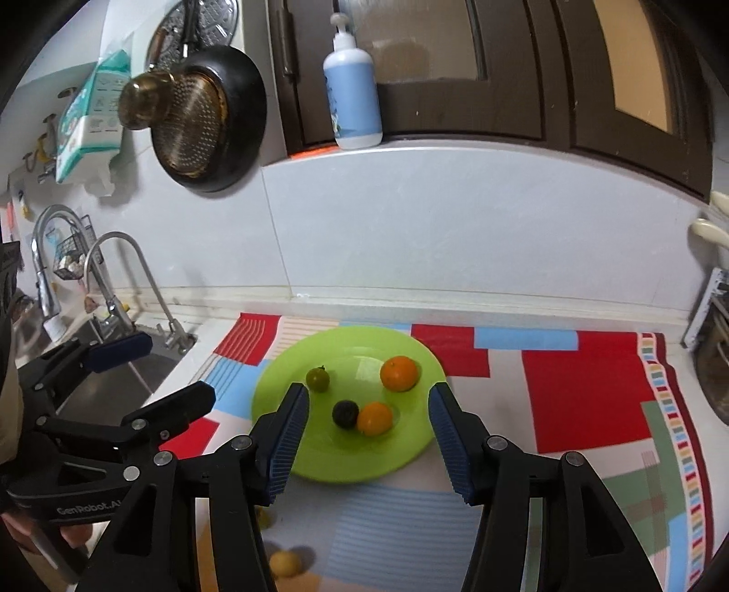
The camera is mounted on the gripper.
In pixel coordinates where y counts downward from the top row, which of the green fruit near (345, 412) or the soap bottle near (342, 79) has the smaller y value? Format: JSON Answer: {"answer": "the soap bottle"}
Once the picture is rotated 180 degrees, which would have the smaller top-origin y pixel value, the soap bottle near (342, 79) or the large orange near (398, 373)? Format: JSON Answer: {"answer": "the large orange"}
